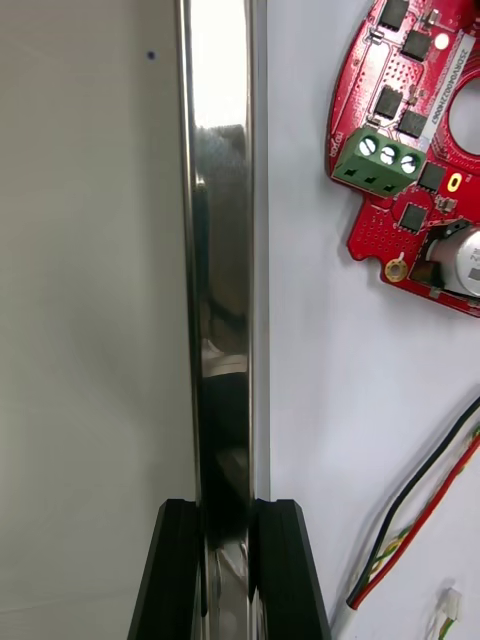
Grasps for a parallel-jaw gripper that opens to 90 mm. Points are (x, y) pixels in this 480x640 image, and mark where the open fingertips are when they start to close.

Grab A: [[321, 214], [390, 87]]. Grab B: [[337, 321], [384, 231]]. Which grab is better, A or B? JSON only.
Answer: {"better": "A", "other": "misses"}

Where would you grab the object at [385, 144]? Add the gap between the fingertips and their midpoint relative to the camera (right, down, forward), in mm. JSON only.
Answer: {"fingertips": [[351, 219], [400, 104]], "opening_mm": 36, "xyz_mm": [44, -48, 121]}

